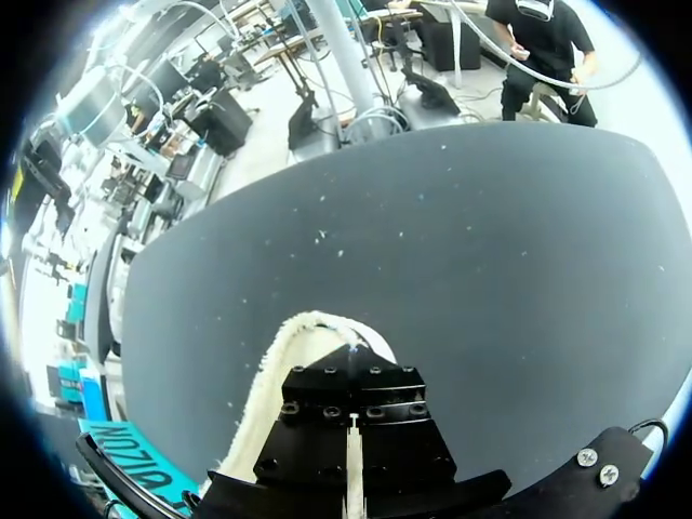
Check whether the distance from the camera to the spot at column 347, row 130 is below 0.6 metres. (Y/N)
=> N
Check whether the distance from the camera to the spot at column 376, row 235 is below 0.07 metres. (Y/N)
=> N
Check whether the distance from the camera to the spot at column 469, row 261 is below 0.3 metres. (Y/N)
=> Y
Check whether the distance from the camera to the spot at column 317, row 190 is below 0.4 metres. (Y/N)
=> Y
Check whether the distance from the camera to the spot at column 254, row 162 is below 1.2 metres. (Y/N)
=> N
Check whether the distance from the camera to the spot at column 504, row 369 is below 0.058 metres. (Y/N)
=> N
